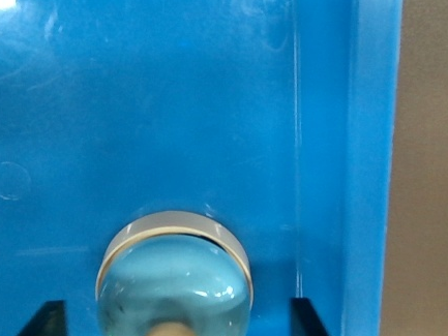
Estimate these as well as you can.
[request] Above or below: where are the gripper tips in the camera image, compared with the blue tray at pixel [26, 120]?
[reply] The gripper tips appear below the blue tray at pixel [26, 120] in the camera image.
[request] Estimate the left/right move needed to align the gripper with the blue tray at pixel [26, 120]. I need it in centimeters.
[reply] Should be 5.6 cm left.
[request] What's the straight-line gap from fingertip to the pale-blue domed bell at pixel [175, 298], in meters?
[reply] 0.030 m from the fingertips.
